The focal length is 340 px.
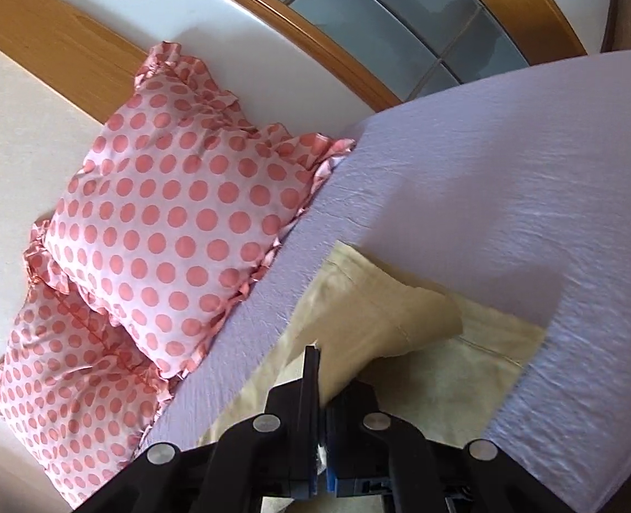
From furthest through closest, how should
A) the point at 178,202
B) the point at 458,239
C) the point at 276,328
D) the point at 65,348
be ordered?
the point at 65,348
the point at 178,202
the point at 276,328
the point at 458,239

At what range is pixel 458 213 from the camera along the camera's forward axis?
0.609 ft

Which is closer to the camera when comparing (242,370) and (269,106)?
(242,370)

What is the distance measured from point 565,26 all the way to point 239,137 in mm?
1307

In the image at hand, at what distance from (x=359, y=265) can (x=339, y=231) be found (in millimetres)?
86

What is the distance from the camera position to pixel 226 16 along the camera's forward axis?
558mm

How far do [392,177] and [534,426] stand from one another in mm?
241

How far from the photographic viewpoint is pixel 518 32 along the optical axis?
1.006m

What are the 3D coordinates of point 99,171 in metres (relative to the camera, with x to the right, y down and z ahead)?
(-0.349, -0.140, 0.458)

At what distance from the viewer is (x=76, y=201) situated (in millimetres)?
451

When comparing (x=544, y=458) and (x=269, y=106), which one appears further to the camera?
(x=269, y=106)

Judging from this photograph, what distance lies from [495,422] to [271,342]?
0.218 metres

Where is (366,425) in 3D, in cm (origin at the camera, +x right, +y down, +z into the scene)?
(1.3, 4.2, 7.7)

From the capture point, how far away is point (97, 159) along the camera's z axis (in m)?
0.453

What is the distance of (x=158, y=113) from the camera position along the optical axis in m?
0.454

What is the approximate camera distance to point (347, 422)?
0.083 metres

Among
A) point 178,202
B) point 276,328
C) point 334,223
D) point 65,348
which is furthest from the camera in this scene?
point 65,348

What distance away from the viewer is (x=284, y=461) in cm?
6.9

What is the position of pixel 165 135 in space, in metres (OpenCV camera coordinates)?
(-0.223, -0.180, 0.450)

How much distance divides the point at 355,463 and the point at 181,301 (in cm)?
40.5

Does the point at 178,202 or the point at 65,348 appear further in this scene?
the point at 65,348

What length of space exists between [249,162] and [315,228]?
0.148 meters

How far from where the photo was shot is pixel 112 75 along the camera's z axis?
20.16 inches
